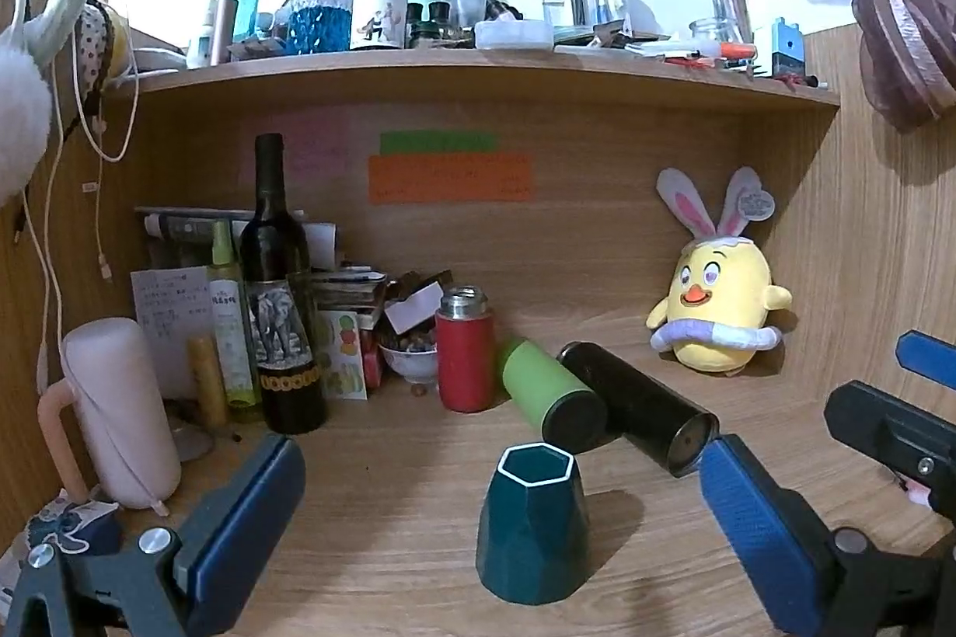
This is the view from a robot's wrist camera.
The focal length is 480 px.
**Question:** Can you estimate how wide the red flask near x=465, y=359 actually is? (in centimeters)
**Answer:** roughly 6.3 centimeters

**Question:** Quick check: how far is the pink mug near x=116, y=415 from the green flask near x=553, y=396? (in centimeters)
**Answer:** I get 37.0 centimeters.

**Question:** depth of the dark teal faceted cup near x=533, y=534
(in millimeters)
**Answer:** It's 247 millimeters away.

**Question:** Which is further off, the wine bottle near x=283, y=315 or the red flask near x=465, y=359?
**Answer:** I'd go with the red flask.

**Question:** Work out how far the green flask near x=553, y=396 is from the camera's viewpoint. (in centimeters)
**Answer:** Looks like 41.9 centimeters.

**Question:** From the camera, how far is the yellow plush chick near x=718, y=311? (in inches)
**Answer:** It's 21.1 inches away.

